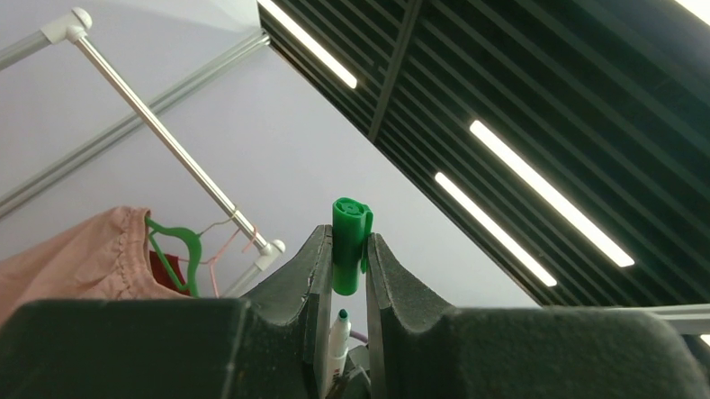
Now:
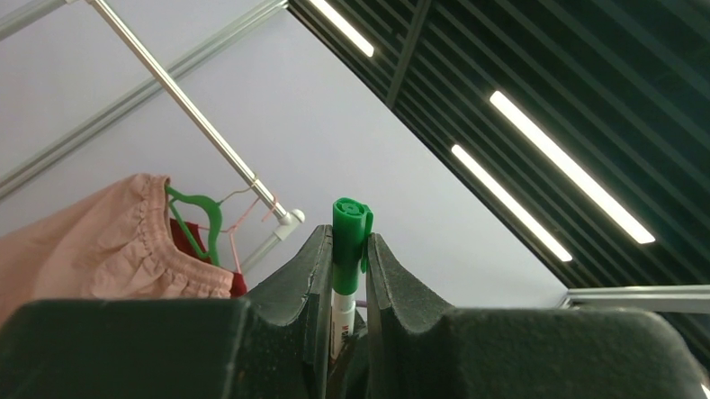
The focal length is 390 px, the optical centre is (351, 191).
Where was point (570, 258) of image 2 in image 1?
[555, 282]
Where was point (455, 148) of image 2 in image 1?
[438, 175]
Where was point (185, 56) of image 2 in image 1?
[167, 92]
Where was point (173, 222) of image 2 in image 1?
[152, 254]
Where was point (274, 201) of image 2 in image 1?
[254, 231]
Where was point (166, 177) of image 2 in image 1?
[146, 210]
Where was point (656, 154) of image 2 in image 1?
[628, 179]
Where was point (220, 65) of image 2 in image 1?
[202, 99]
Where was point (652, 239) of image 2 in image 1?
[632, 261]
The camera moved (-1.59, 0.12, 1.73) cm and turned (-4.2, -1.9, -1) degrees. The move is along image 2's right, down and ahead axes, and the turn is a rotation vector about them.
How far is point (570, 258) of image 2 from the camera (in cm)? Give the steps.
Same point in image 1: (555, 282)
Lens distortion: small
Corrected for the turn = (555, 282) rotated by (4.2, 1.9, 1) degrees = (567, 257)
Shift in x = 567 - 570 = -3 px, too small to triangulate
Depth by eye ≈ 267.6 cm
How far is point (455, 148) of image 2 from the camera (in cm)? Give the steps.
Same point in image 1: (438, 175)
Lens distortion: small
Corrected for the turn = (438, 175) rotated by (4.2, 1.9, 1) degrees = (453, 148)
Shift in x = 453 - 455 = -2 px, too small to triangulate
Depth by eye ≈ 293.9 cm
